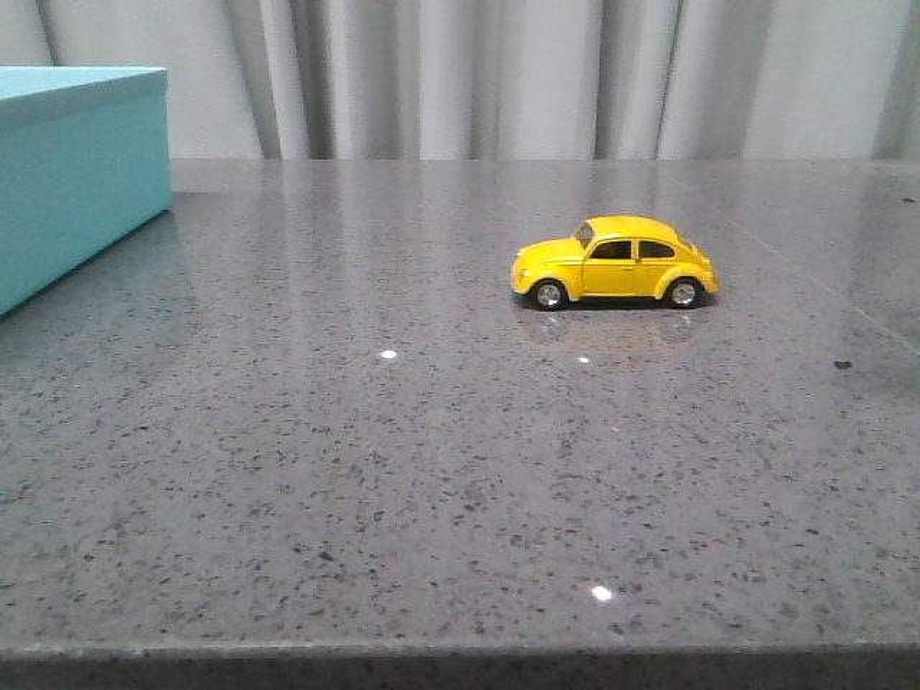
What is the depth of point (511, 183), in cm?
79.5
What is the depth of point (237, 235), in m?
0.774
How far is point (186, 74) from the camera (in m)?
0.711
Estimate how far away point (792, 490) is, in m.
0.226
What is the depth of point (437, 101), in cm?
72.8
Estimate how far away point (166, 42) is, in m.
0.698
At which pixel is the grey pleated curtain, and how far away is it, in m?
(249, 79), 0.787 m
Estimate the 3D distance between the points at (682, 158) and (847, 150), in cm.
17.8
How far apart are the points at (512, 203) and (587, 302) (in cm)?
46.3
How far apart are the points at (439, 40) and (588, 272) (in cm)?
45.1
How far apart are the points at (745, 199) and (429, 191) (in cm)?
37.4
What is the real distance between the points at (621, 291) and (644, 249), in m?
0.023
